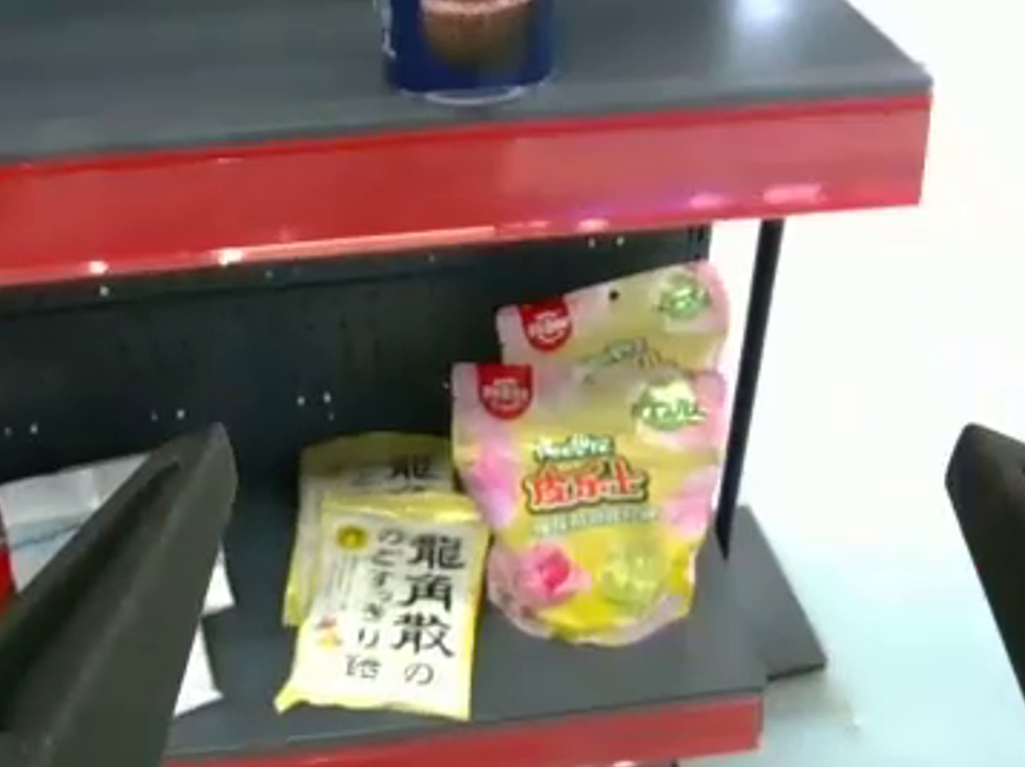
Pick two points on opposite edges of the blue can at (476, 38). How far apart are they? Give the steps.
True span: about 5.8 cm
Endpoints: (386, 38), (552, 38)
Span in pixels = 552 - 386 = 166 px
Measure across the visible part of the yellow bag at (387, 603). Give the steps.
True span: about 12.2 cm
Endpoints: (311, 595), (476, 613)
Span in pixels = sqrt((476 - 311)^2 + (613 - 595)^2) = 166 px
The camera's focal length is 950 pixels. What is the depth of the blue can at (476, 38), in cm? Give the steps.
Distance from the camera = focal length * true span / span in pixels = 950 * 5.8 / 166 = 33.2 cm
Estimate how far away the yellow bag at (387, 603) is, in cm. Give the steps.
Distance from the camera = focal length * true span / span in pixels = 950 * 12.2 / 166 = 69.8 cm
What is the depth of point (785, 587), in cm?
136.6
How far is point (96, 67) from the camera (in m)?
0.39
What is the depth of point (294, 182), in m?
0.33
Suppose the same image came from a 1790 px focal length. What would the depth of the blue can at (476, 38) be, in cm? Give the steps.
Distance from the camera = focal length * true span / span in pixels = 1790 * 5.8 / 166 = 62.5 cm
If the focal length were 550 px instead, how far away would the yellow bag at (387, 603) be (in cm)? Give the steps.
Distance from the camera = focal length * true span / span in pixels = 550 * 12.2 / 166 = 40.4 cm
